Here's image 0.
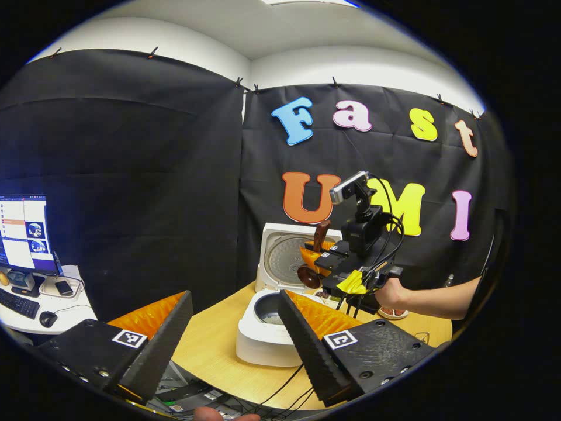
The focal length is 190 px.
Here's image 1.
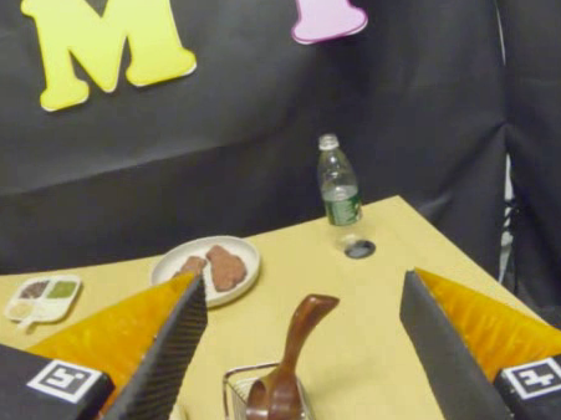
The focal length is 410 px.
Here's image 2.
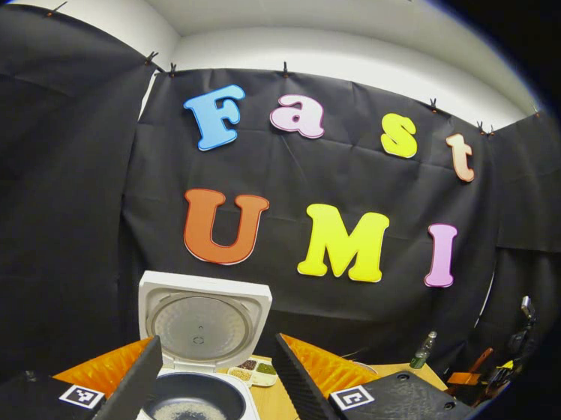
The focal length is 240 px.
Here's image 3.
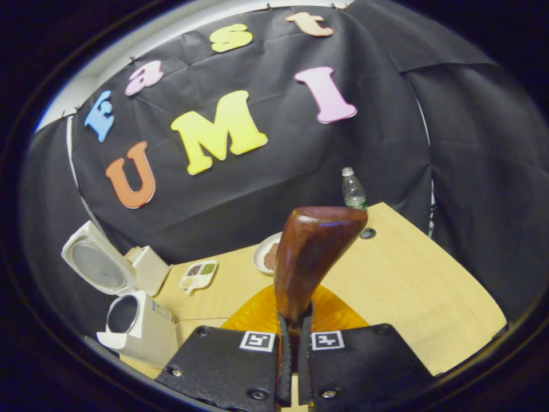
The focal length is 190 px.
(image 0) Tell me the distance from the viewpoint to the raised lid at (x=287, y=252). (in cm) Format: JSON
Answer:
{"value_cm": 49.3}
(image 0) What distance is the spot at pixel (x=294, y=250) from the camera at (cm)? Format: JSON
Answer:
{"value_cm": 48.8}
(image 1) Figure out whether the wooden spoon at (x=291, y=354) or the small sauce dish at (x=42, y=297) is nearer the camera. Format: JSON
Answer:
{"value": "wooden spoon"}
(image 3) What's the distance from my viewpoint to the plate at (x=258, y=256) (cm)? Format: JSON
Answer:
{"value_cm": 59.8}
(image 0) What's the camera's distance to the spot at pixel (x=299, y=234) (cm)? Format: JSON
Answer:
{"value_cm": 47.1}
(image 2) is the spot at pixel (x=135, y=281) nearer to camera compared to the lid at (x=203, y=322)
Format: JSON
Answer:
{"value": false}
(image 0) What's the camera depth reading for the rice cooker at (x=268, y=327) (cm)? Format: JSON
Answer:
{"value_cm": 31.1}
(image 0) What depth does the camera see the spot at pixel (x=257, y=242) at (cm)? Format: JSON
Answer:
{"value_cm": 100.5}
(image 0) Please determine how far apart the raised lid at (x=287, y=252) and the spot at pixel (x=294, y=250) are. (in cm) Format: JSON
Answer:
{"value_cm": 2.0}
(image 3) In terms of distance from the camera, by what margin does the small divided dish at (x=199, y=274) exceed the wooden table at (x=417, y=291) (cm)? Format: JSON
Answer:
{"value_cm": 35.8}
